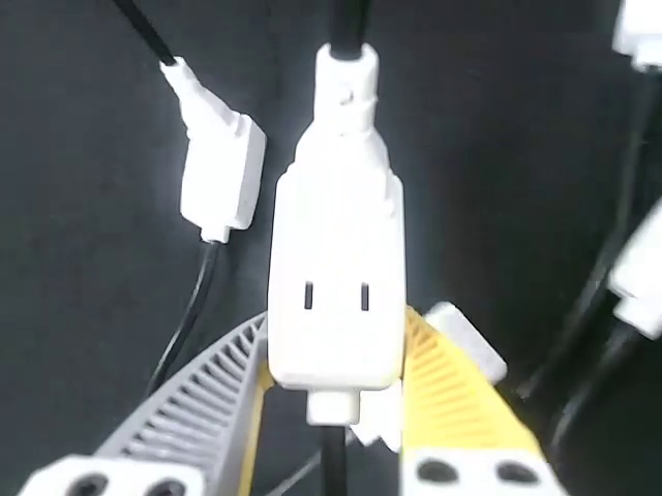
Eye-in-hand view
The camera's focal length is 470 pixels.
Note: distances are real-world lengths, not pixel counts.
What is the distance between pixel 232,385 and pixel 217,135, measured point to point?
Answer: Approx. 13.0 centimetres
How far back from the lens is pixel 217,135?
Answer: Approx. 19.9 centimetres
How far away does pixel 81,328 sit from the point where this was shot?
Answer: Approx. 22.9 centimetres
Distance between pixel 81,328 and pixel 336,402 please
Answer: Approx. 17.2 centimetres
